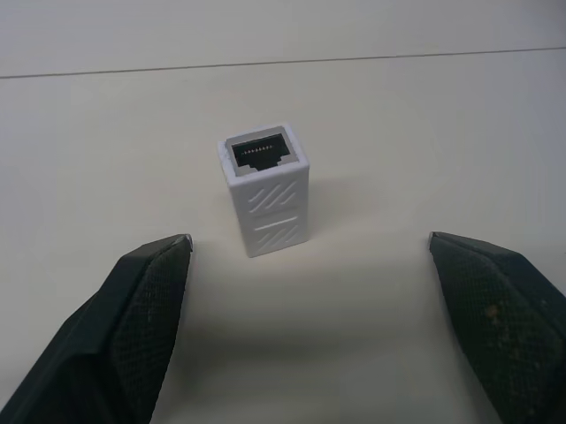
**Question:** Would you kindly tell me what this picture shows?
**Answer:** The picture shows a small white connector with a socket in its end on a light surface, with two dark gripper fingers at the lower edges of the view.

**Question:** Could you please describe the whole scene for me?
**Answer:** A small white rectangular piece with a network-style socket in its end rests on a plain, pale surface. Two dark gripper fingers reach in from the lower left and lower right corners. Nothing is held between them.

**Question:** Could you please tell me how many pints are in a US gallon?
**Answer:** Eight pints.

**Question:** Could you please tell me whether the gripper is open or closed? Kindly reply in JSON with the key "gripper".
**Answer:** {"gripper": "open"}

**Question:** Distance from camera to the spot at (216, 228) minus distance to the spot at (226, 374): what is it? (Unit: m) Just the number.
**Answer:** 0.026

